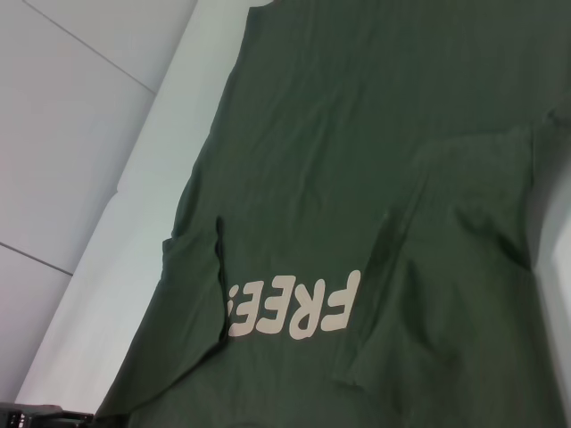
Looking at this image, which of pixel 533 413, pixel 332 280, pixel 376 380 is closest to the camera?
pixel 533 413

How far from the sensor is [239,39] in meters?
0.861

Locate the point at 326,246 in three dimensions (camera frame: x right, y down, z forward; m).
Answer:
(0.029, 0.026, 0.453)

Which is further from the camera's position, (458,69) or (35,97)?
(35,97)

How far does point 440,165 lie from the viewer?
39.5cm

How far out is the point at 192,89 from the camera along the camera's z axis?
3.011 feet

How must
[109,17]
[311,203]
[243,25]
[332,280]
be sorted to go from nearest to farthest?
1. [332,280]
2. [311,203]
3. [243,25]
4. [109,17]

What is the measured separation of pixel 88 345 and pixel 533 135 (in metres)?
0.616

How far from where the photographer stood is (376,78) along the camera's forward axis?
516 mm

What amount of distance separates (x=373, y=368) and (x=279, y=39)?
533mm

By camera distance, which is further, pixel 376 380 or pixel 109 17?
pixel 109 17

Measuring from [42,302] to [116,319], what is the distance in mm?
275

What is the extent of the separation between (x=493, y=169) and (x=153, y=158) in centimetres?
66.4

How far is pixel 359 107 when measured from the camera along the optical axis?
0.515m

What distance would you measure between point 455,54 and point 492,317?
242 mm

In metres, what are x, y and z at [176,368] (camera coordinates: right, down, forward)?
(-0.112, 0.150, 0.530)

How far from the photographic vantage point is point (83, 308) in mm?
807

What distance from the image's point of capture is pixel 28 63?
3.063ft

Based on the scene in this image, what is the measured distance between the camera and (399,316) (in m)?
0.336

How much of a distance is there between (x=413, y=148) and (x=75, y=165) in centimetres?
72.0

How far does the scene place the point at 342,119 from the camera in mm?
527

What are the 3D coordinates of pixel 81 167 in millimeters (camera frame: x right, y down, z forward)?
(-374, -86, 973)

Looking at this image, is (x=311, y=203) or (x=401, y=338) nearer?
(x=401, y=338)
